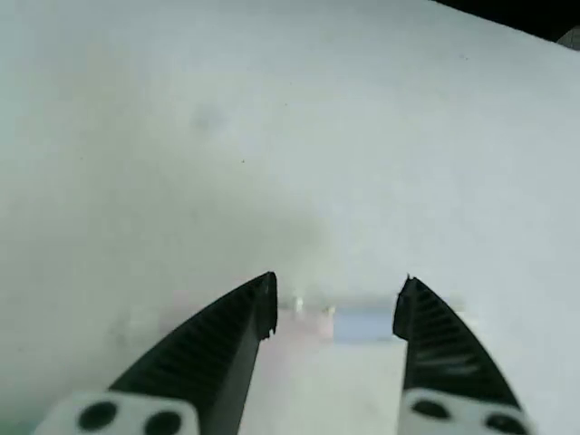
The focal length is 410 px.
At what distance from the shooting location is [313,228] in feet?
0.629

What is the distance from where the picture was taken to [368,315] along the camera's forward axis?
0.603 ft

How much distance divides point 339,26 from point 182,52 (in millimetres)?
82

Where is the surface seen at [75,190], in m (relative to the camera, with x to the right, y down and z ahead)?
(-0.101, -0.012, 0.186)

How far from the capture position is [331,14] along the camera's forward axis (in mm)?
218

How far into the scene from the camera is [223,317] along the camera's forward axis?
11.0cm

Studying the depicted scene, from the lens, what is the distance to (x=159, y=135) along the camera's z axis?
19.5 centimetres

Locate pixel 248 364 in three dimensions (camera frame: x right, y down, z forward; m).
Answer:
(-0.014, 0.041, 0.113)

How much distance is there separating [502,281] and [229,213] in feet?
0.434

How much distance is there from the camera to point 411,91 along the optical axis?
0.697 feet

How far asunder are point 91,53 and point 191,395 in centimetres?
18.5

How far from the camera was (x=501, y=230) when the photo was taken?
0.655ft

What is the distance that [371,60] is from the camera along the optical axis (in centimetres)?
21.4

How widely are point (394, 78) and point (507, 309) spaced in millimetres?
126

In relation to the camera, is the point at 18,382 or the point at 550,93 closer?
the point at 18,382

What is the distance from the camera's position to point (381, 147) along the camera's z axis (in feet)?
0.670

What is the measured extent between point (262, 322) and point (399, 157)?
0.117 metres

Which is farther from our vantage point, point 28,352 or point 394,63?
point 394,63

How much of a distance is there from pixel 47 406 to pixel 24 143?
116 millimetres

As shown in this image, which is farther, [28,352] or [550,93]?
[550,93]

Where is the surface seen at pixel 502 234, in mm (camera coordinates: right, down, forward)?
(99, 8, 199)
